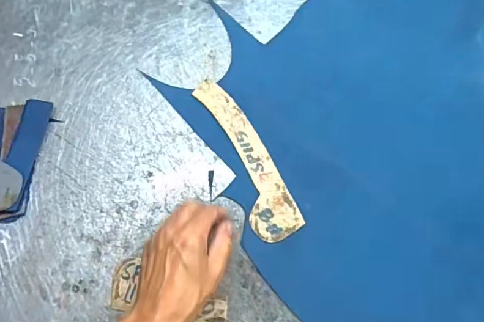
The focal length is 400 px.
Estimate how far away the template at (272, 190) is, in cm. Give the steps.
Edges: (202, 81), (286, 237)
Physical span ≈ 21.4 cm
Span in the image = √((286 - 202)² + (237 - 81)²) = 177 px
Distance = focal length · physical span / span in the image = 400 · 21.4 / 177 = 48.4 cm
